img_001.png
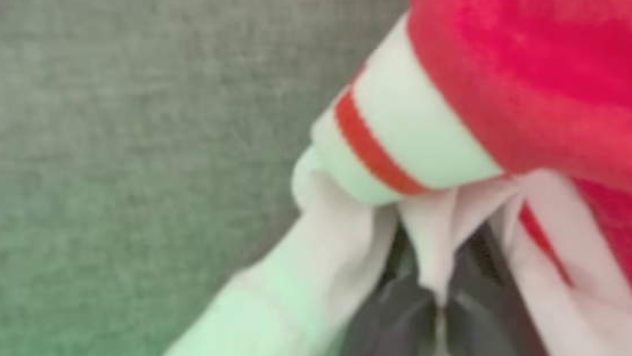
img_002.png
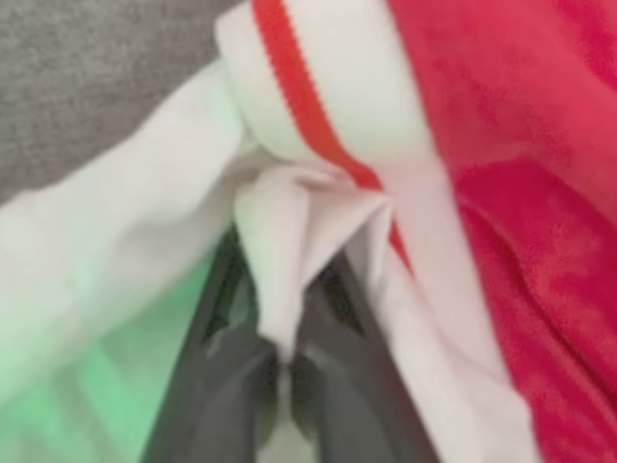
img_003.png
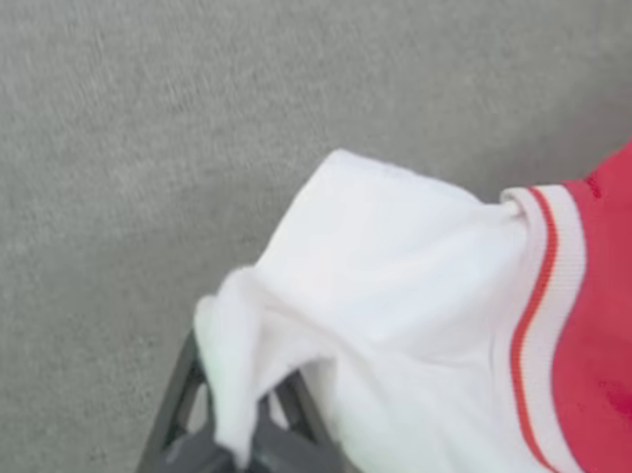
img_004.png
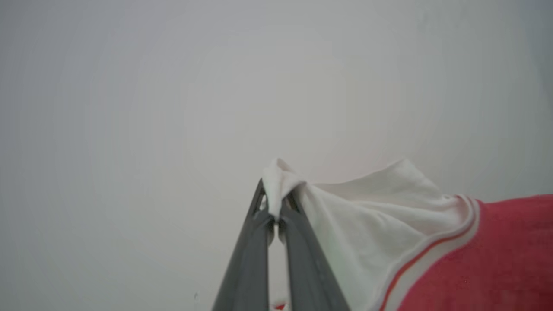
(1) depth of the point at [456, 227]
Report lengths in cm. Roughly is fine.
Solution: Approx. 20 cm.
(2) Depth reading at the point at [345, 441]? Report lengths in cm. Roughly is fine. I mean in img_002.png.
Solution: Approx. 7 cm.
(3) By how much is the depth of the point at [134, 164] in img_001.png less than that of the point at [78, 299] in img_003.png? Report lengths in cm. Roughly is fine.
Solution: 13 cm.
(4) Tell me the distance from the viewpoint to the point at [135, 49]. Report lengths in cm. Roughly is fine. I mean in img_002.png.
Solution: Approx. 9 cm.
